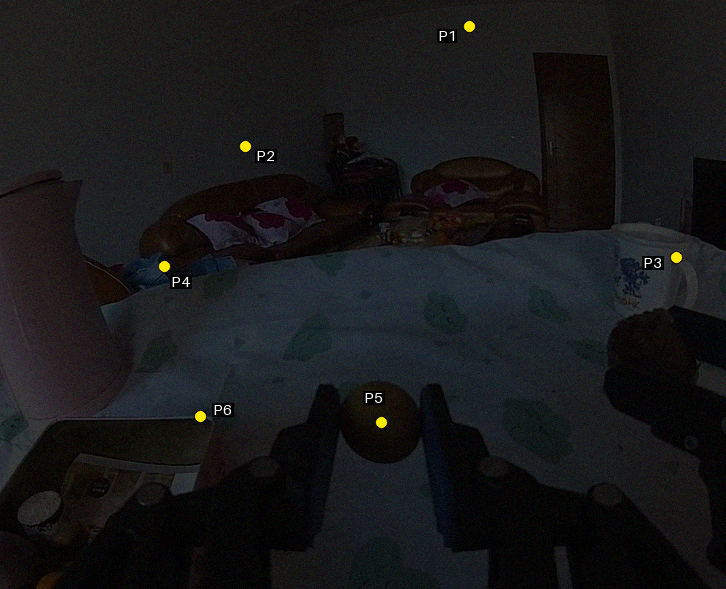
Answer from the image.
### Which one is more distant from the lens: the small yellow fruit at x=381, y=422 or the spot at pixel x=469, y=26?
The spot at pixel x=469, y=26 is the more distant one.

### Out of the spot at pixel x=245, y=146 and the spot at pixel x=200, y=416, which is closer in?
the spot at pixel x=200, y=416

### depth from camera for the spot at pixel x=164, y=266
Roughly 133.5 cm from the viewpoint.

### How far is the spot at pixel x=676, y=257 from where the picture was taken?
I'd estimate 28.5 cm.

